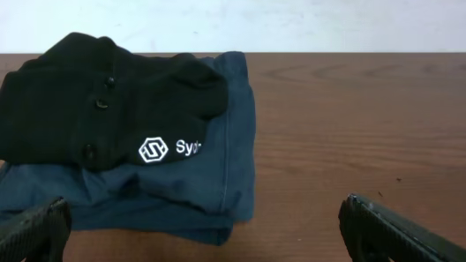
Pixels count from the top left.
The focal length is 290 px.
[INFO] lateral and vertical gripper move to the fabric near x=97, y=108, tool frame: 3.8 in left / 1.5 in down
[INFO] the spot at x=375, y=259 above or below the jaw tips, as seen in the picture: below
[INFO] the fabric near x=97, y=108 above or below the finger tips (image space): above
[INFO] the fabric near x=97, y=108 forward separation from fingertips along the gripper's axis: 6.2 in
